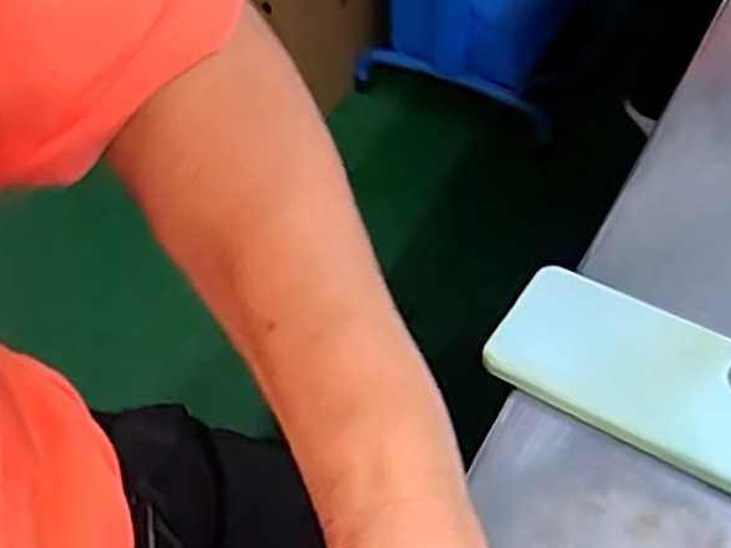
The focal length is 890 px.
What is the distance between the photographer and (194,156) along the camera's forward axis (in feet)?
0.891

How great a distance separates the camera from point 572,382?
44.8 cm

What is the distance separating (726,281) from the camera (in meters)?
0.496

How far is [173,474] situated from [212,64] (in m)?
0.230

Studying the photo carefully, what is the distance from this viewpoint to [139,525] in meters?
0.372

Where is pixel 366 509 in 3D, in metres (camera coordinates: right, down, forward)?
(0.000, 0.056, 0.210)

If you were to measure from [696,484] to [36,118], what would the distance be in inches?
12.70

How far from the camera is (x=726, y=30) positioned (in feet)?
2.186

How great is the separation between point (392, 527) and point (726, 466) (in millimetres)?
263

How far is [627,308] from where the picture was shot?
47.8 centimetres

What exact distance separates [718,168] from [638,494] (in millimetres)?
237

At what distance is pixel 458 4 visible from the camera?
5.006 ft

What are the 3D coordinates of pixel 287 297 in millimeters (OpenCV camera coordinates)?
(-21, 6, 238)

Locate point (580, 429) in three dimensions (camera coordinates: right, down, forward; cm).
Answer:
(10.3, 7.6, 43.5)

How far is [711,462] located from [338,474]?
0.852ft

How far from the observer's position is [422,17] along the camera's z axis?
1.572 metres

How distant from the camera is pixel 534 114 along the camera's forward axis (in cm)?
157.0
